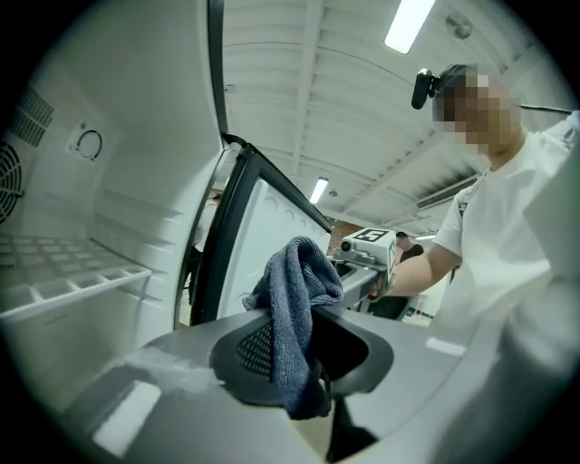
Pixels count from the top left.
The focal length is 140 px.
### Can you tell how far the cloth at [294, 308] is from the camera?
3 in

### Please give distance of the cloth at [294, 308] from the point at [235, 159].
8 in

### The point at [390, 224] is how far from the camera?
139 in

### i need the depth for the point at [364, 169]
90 in

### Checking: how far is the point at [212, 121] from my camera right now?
5 in

